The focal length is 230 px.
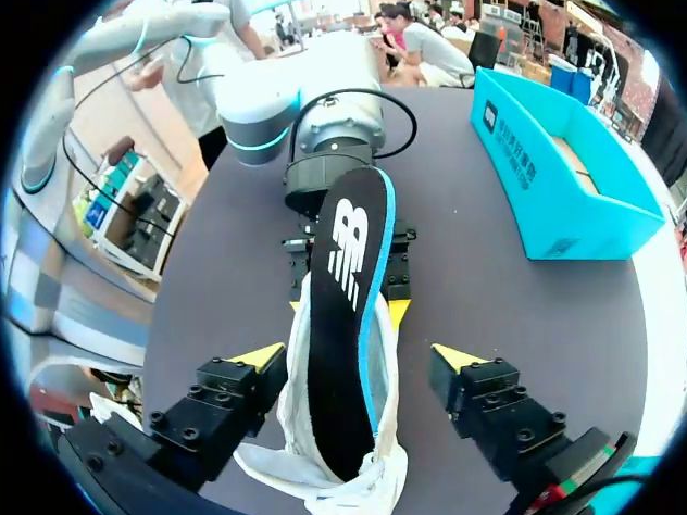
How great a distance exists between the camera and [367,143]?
0.690 feet

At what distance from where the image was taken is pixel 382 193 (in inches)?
4.19

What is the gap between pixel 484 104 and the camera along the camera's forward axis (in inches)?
11.79

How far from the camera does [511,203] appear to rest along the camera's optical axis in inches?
10.81

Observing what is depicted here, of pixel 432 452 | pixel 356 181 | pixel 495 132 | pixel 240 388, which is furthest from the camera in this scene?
pixel 495 132

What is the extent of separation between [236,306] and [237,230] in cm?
13.9

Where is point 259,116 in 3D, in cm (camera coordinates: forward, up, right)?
(22.1, 16.6, -10.2)

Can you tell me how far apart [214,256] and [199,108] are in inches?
26.28

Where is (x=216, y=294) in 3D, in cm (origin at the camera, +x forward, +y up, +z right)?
(31.5, -5.6, -19.8)

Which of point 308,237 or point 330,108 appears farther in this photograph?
point 308,237

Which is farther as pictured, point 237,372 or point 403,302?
point 403,302

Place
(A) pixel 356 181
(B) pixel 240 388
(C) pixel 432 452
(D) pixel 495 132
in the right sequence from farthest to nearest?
1. (D) pixel 495 132
2. (C) pixel 432 452
3. (A) pixel 356 181
4. (B) pixel 240 388

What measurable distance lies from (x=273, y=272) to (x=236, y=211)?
0.560 ft

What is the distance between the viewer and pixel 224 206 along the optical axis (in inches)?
16.13

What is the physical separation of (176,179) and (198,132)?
7.423 ft

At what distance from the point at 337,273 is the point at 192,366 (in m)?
0.309

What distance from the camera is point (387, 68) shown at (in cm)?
213.0

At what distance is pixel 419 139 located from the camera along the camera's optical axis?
38.6 centimetres

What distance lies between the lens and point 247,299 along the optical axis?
0.299 meters

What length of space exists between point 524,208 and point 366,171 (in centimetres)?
26.7

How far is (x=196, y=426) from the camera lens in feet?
0.145

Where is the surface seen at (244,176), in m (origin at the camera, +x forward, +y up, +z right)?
(0.444, 0.176, -0.218)

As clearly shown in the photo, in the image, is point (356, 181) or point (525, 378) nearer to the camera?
point (356, 181)
